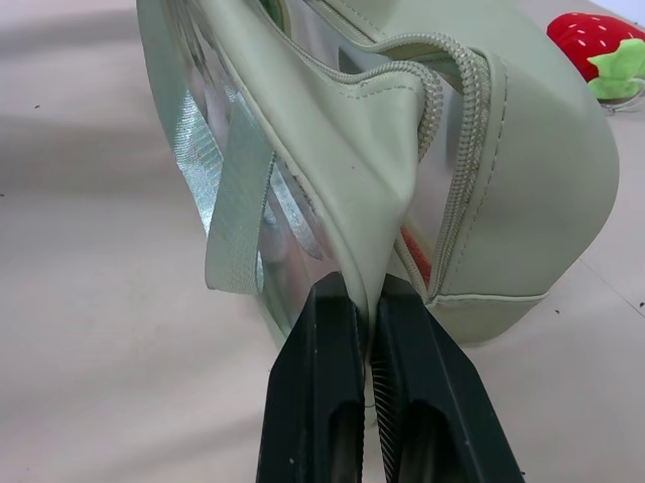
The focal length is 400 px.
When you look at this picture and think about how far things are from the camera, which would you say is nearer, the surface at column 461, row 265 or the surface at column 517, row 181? Should be the surface at column 517, row 181.
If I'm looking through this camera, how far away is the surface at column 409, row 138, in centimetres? The surface at column 409, row 138 sits about 8.7 centimeters away.
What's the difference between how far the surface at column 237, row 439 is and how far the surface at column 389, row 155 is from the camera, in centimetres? 8.2 centimeters, approximately.
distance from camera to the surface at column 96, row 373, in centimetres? About 18.3 centimeters from the camera.
